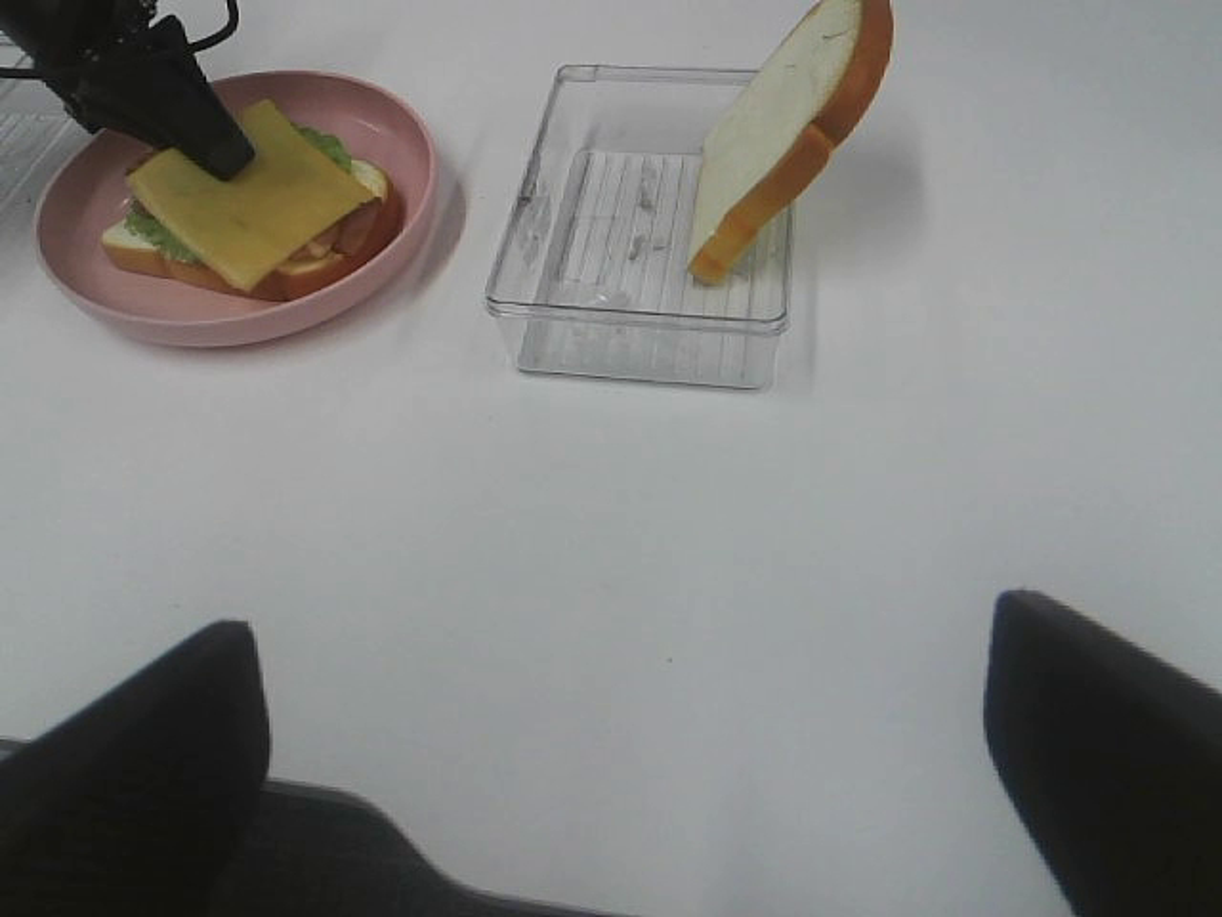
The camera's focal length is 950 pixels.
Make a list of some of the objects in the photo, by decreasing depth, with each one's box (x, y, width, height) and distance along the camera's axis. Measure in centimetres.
1. pink plate: [36, 71, 401, 277], 52.1 cm
2. clear plastic container: [485, 65, 307, 323], 48.7 cm
3. white bread slice: [101, 159, 302, 143], 48.3 cm
4. sandwich: [101, 101, 302, 199], 47.0 cm
5. white bread slice: [689, 0, 205, 283], 42.7 cm

